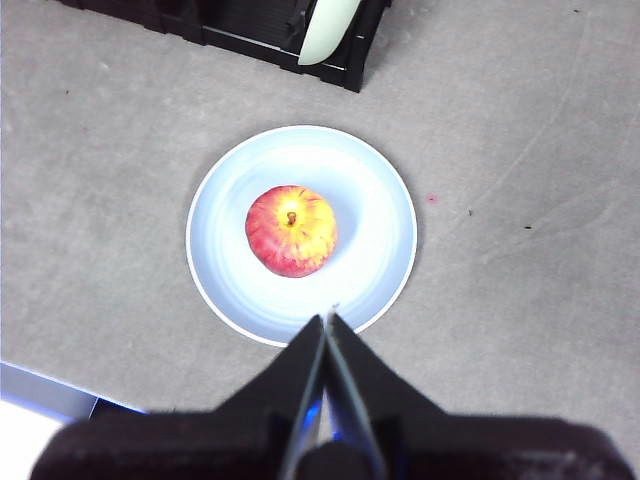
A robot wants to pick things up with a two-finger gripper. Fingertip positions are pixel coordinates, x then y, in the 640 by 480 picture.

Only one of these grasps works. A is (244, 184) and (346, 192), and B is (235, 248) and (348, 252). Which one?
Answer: B

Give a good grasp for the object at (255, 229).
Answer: [[239, 253], [346, 217]]

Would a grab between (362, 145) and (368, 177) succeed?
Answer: No

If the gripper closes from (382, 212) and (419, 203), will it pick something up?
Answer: Yes

